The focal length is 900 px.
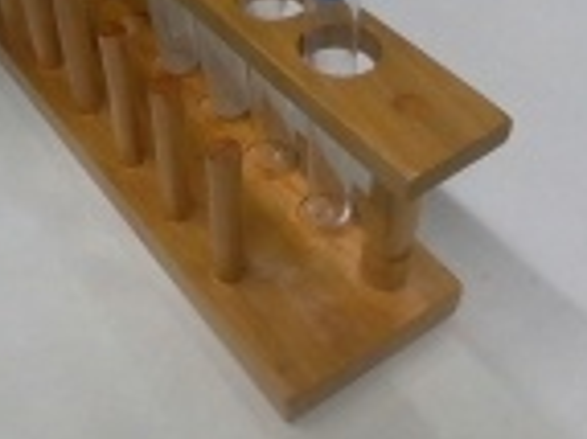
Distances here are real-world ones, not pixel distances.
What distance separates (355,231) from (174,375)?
7.3 centimetres

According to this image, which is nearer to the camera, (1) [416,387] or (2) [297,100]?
(2) [297,100]

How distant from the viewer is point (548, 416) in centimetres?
27.5

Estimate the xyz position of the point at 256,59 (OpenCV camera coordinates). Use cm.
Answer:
(-1.1, -4.5, 24.6)

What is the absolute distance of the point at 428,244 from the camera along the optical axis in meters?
0.31

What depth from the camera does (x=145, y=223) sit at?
292 millimetres

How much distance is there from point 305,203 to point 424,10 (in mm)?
136

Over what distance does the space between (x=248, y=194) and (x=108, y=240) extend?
0.05 m

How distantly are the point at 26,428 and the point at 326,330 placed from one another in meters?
0.09

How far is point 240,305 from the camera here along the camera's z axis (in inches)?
10.80

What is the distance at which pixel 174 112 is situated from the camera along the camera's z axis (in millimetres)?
255

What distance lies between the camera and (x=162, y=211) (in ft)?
0.97

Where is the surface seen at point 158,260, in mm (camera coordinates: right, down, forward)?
(-46, 13, 298)

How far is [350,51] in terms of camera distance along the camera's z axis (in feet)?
0.81

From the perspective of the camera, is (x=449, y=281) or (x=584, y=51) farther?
(x=584, y=51)

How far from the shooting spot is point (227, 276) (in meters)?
0.28

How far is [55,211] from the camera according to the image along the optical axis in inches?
12.23

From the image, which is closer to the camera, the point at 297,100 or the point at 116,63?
the point at 297,100

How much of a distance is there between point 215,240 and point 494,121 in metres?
0.09

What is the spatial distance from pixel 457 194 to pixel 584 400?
0.08 meters

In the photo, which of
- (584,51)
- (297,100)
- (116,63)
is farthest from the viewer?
(584,51)

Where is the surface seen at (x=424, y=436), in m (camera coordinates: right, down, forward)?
(0.036, 0.061, 0.268)

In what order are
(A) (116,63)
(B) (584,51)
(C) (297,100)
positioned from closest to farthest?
1. (C) (297,100)
2. (A) (116,63)
3. (B) (584,51)
